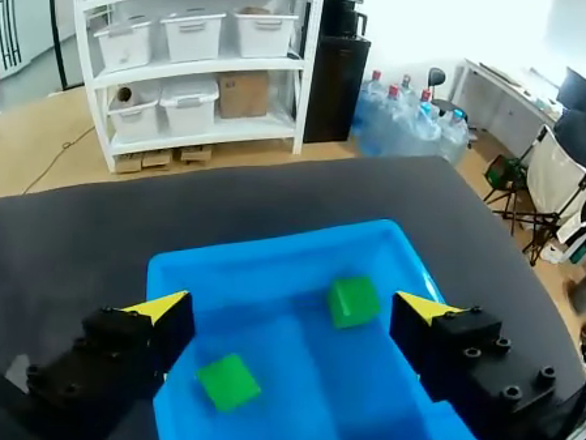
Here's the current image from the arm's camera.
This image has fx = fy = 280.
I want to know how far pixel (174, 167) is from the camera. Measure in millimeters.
1426 millimeters or so.
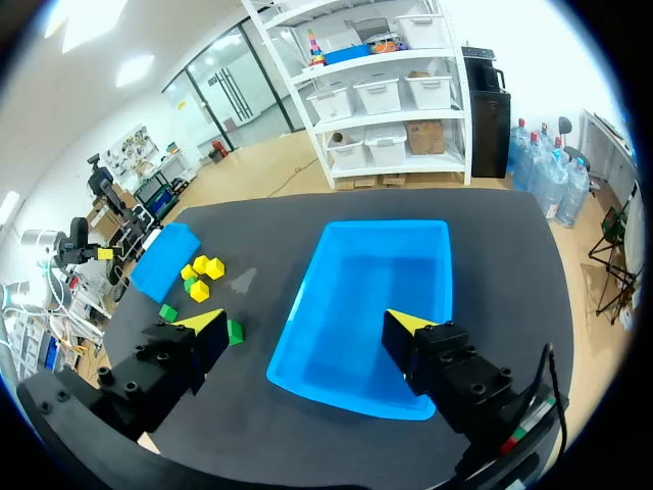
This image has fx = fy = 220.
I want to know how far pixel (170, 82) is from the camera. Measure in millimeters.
3073 millimeters or so.
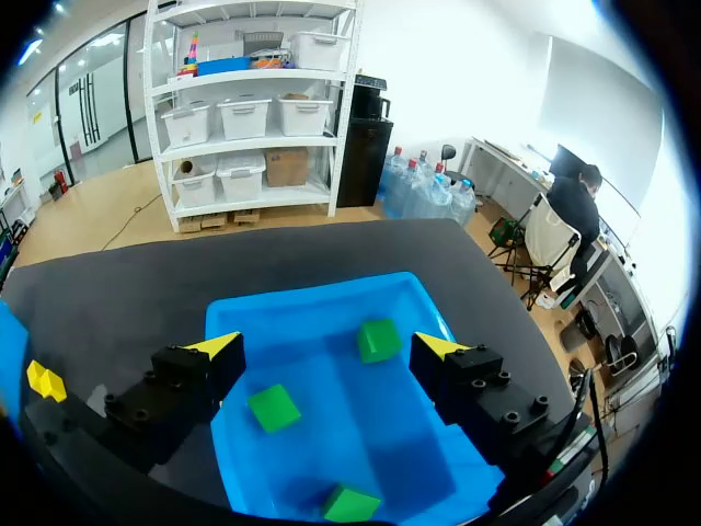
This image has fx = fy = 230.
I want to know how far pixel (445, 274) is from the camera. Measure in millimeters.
303 millimeters or so.
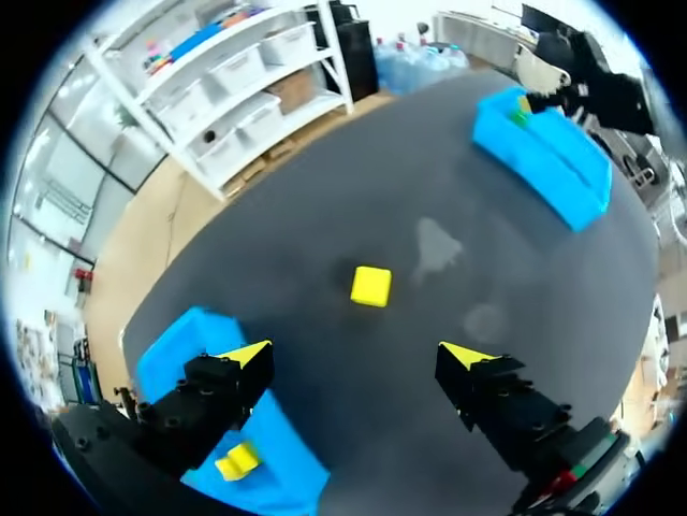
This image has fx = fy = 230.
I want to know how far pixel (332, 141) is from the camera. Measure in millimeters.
322 millimeters or so.
